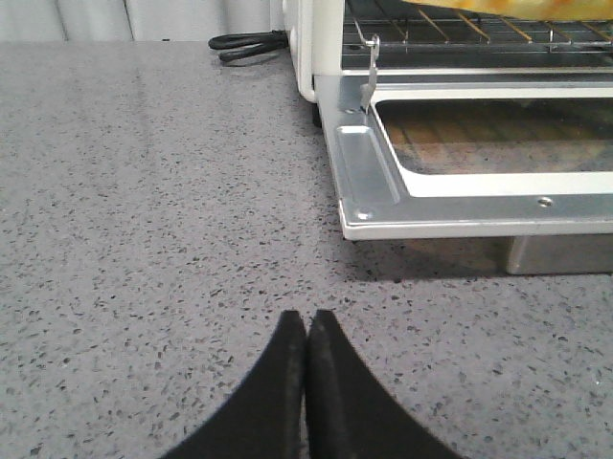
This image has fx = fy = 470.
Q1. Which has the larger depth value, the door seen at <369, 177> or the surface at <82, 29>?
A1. the surface at <82, 29>

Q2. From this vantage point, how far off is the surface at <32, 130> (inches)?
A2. 13.5 inches

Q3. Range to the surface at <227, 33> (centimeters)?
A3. 55.8 centimeters

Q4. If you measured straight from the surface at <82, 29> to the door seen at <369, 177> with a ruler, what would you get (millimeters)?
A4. 493 millimeters

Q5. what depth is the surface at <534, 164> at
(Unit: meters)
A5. 0.281 meters

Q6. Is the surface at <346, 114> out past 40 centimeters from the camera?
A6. no

